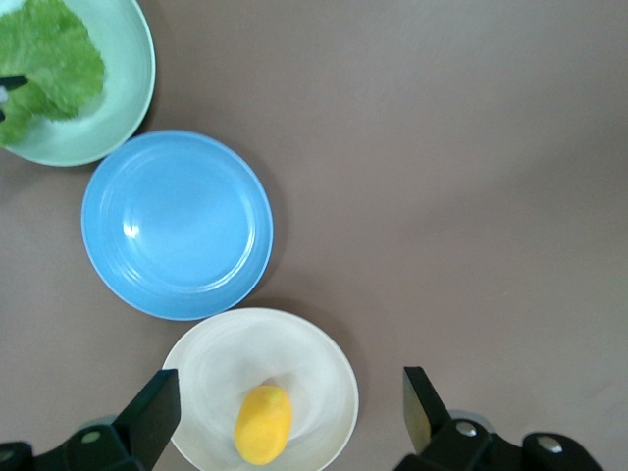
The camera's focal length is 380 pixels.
Tell me if the blue plate would slide into a 10 centimeters opening without touching the sides. Format: JSON Answer: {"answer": false}
For this image, determine the depth of the lemon. (Unit: cm) Format: JSON Answer: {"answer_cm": 38.3}
